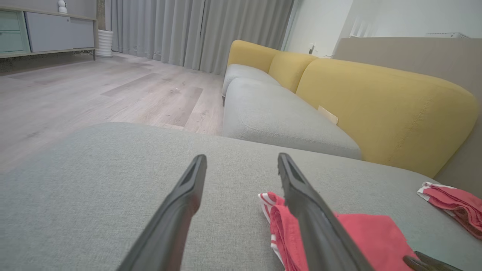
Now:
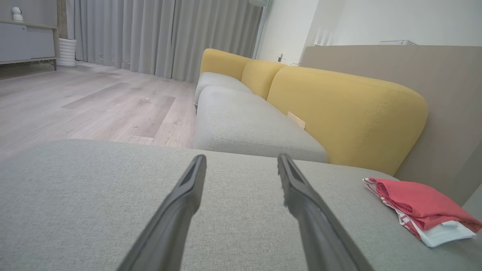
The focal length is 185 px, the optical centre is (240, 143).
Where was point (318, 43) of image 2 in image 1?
[355, 34]
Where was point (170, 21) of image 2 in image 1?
[200, 12]
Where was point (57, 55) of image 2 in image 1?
[96, 45]
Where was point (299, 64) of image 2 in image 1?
[333, 57]
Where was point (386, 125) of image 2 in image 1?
[430, 123]
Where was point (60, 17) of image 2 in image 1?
[99, 10]
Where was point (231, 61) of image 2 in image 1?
[259, 54]
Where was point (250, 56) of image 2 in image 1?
[279, 48]
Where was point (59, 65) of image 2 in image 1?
[97, 55]
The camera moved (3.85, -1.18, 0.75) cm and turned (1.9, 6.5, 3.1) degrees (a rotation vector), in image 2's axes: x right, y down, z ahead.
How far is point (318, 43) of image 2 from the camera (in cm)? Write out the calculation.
Match in image 1: (355, 34)
Lens distortion: small
Without the rotation = (355, 34) rotated by (-1.9, -6.5, -3.1) degrees = (321, 43)
Disparity in x = 321 − 318 = 3 px, too small to triangulate
Depth by eye ≈ 179.3 cm
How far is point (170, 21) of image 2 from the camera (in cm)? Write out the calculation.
Match in image 1: (200, 12)
Lens distortion: small
Without the rotation = (200, 12) rotated by (-1.9, -6.5, -3.1) degrees = (172, 20)
Disparity in x = 172 − 170 = 2 px, too small to triangulate
Depth by eye ≈ 313.4 cm
